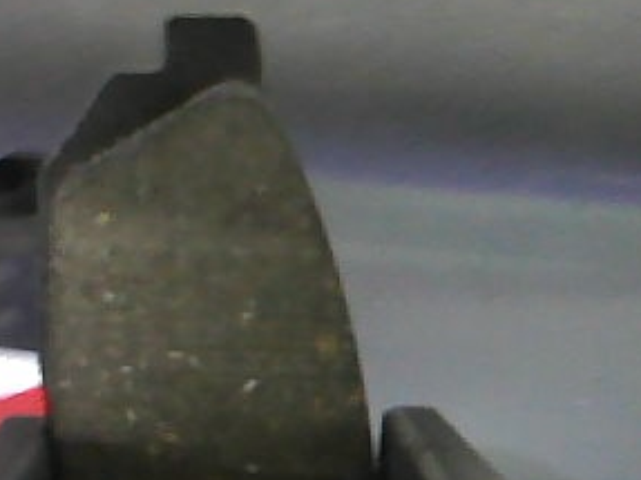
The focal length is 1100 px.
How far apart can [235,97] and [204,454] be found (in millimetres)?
41

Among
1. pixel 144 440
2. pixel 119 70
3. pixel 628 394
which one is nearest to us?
pixel 144 440

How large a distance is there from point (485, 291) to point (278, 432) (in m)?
1.35

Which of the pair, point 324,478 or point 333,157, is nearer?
point 324,478

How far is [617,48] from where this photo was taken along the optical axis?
52.7 cm

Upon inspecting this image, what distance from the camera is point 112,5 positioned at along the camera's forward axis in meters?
0.50

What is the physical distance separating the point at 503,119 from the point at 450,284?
3.127 feet

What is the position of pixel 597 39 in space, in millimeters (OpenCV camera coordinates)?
(128, -94, 528)

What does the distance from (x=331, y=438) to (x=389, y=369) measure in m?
1.25

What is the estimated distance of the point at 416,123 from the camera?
50.2cm

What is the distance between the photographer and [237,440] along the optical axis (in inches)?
4.45

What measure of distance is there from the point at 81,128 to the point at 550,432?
124.7cm

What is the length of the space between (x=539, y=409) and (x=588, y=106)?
878 millimetres

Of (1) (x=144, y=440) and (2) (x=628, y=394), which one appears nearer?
(1) (x=144, y=440)

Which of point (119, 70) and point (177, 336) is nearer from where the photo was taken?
point (177, 336)

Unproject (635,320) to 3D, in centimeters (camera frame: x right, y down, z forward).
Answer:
(39.5, 10.1, 144.6)

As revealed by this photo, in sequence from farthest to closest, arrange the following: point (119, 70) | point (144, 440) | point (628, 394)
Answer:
point (628, 394)
point (119, 70)
point (144, 440)

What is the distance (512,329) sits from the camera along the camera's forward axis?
1412mm

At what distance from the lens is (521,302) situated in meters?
1.44

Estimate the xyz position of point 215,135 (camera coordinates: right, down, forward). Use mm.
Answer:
(-12, -12, 126)

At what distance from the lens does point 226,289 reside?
119mm

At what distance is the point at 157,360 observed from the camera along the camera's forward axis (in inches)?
4.52

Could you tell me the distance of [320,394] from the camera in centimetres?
11.6
